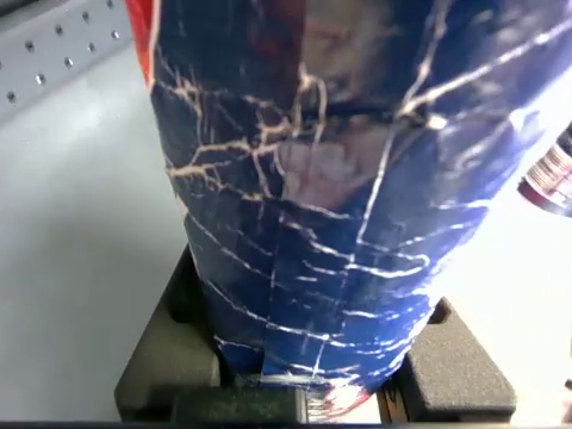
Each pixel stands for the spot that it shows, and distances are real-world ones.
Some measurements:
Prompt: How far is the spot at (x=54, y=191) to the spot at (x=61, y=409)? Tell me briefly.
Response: approx 133 millimeters

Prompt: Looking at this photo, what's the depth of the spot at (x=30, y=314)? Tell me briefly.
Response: 187 millimeters or so.

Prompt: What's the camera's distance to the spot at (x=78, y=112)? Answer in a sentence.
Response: It's 283 millimeters away.

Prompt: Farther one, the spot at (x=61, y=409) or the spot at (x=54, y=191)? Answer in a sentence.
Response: It's the spot at (x=54, y=191).

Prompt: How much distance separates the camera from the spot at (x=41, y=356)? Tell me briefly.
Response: 175 millimeters from the camera.

